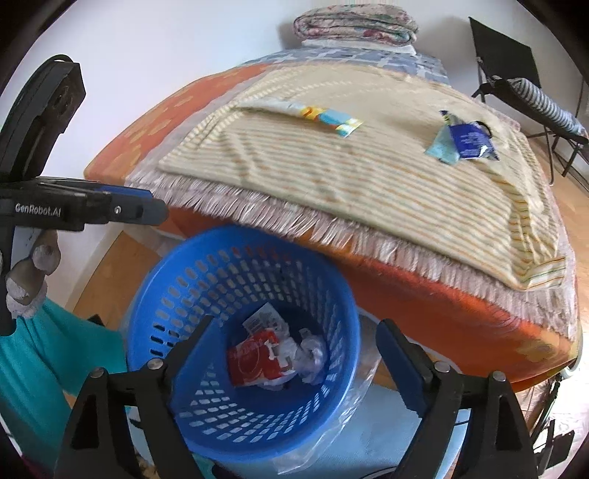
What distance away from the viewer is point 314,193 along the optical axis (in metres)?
0.187

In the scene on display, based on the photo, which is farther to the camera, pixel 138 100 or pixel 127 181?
pixel 138 100

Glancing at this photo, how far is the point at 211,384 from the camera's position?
30.6 centimetres

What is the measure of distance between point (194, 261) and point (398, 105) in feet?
1.245

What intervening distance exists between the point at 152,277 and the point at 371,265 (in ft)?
0.806

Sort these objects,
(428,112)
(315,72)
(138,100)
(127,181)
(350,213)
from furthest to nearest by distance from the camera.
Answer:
(138,100)
(315,72)
(127,181)
(428,112)
(350,213)

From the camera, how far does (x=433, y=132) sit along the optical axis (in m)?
0.224

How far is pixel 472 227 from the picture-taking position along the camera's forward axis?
6.05 inches

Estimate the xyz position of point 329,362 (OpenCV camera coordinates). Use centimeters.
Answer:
(5.4, 17.3, 33.7)

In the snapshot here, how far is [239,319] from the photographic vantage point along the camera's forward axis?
426 millimetres

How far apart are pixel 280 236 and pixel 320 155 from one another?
0.331 feet

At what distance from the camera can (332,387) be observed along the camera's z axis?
16.7 centimetres

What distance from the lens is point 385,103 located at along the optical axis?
0.271 m

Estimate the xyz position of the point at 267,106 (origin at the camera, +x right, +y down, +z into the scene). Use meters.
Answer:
(-0.041, -0.209, 0.265)

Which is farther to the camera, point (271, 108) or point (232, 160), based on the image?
point (271, 108)

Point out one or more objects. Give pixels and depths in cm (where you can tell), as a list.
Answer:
- bed [459,321]: 15.5 cm
- red carton [252,359]: 35.7 cm
- blue packet [464,142]: 18.7 cm
- blue plastic basket [205,272]: 30.0 cm
- folding chair [506,51]
- small printed paper [263,319]: 41.3 cm

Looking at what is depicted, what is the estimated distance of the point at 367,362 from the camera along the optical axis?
1.238 feet

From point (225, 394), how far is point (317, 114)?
1.429ft
